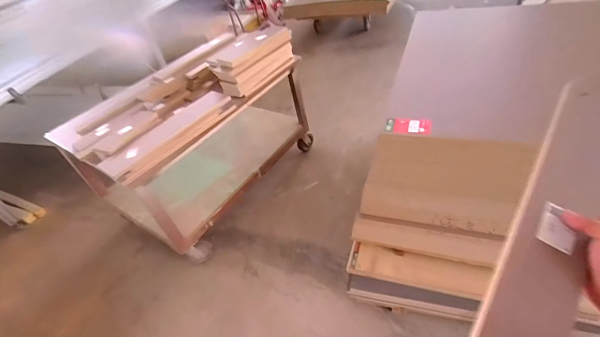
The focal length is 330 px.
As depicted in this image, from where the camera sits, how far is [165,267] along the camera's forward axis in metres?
2.020

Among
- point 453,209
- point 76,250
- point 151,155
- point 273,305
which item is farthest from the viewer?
point 76,250

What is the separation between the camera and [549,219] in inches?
17.28

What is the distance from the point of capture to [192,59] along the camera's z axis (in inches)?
79.85

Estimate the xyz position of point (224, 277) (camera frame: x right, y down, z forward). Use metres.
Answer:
(-0.445, 0.643, 1.947)

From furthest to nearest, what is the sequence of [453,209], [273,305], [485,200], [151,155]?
1. [273,305]
2. [151,155]
3. [453,209]
4. [485,200]

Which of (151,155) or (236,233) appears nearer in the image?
(151,155)

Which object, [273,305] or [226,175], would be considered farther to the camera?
[226,175]

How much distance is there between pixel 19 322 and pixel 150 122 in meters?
1.389

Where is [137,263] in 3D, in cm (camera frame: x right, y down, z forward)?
(-101.2, 59.2, 206.8)

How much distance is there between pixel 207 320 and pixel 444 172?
1352mm

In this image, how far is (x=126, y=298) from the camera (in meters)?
1.913

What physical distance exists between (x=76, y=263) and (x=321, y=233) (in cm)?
157.7

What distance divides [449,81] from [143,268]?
82.93 inches

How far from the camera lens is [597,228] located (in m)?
0.402

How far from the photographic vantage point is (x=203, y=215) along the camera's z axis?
1.943 m

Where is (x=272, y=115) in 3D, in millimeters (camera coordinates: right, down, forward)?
(-212, -418, 2589)

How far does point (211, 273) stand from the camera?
197.9 cm

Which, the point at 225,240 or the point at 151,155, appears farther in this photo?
the point at 225,240

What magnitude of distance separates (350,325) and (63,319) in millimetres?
1590

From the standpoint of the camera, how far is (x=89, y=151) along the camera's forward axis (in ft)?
5.062

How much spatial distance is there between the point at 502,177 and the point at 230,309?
1.412m

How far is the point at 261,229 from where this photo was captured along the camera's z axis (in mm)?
2193
